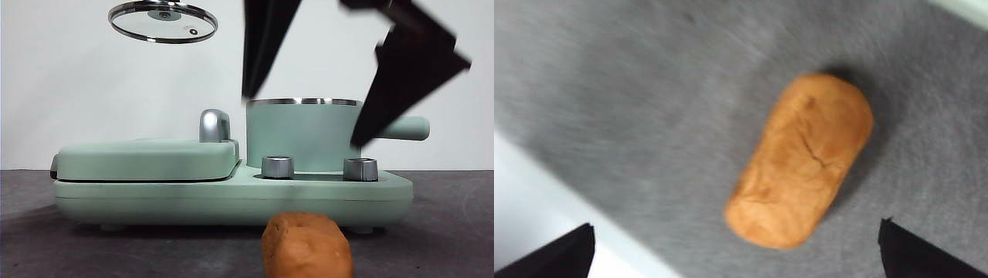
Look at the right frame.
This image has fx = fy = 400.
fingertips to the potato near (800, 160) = 3 inches.
